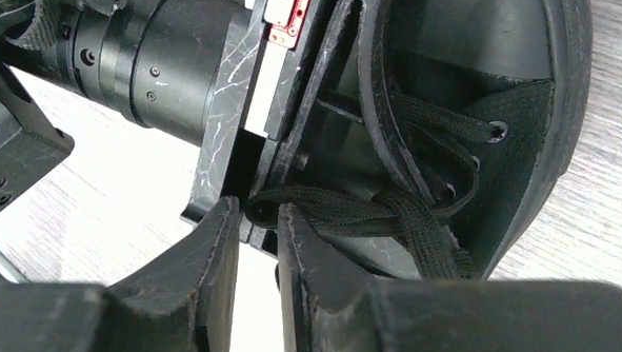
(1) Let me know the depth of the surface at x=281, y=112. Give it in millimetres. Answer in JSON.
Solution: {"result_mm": 131}
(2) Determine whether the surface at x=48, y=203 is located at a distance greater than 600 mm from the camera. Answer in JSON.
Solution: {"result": false}
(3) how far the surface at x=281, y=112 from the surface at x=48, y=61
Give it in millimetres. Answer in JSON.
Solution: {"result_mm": 89}
